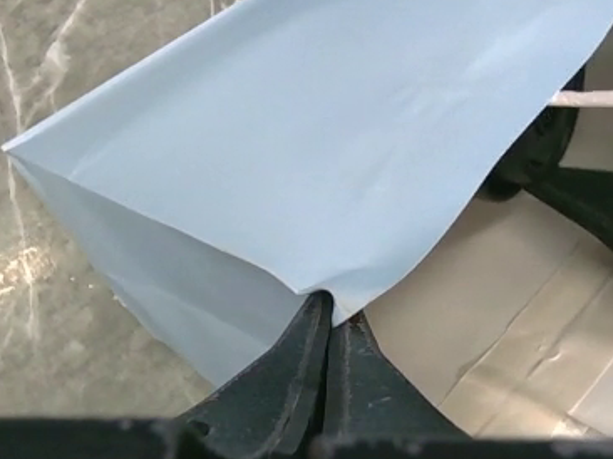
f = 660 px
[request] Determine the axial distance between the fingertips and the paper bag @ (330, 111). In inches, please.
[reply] Roughly 2.2 inches
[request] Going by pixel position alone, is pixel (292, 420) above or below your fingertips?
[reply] Below
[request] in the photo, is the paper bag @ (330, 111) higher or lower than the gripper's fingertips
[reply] Higher
